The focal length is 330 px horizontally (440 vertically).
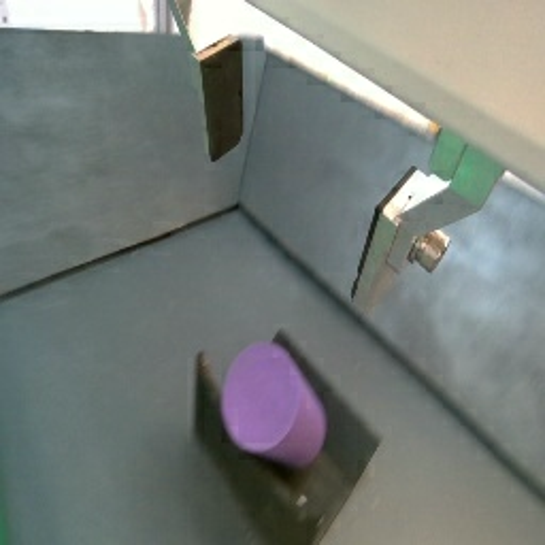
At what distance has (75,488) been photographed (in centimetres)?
24.7

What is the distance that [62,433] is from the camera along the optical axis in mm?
270

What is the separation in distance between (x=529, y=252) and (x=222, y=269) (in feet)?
1.155

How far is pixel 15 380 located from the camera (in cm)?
29.1

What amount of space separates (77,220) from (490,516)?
0.474 m

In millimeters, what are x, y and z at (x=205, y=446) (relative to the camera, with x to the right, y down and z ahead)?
(-51, 108, 279)

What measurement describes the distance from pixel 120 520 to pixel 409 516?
23.1 cm

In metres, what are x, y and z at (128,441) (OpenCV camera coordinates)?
(-0.114, 0.104, 0.276)

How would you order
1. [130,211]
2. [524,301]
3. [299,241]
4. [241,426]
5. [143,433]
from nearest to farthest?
[241,426] < [143,433] < [524,301] < [130,211] < [299,241]

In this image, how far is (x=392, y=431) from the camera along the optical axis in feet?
1.079

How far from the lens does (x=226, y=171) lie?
51.3 cm

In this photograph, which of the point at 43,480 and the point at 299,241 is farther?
the point at 299,241

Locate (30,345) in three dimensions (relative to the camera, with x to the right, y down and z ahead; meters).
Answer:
(-0.224, 0.051, 0.314)

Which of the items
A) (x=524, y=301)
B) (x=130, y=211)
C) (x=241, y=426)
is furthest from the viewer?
(x=130, y=211)

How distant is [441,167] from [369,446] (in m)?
0.226

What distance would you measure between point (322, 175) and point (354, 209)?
64mm

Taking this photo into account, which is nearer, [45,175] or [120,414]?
[120,414]

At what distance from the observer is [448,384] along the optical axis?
358 millimetres

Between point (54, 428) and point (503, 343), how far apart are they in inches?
17.04

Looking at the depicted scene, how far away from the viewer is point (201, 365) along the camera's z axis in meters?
0.248

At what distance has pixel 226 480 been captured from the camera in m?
0.267

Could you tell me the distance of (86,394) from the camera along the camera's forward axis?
29.4cm

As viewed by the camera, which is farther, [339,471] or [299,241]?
[299,241]
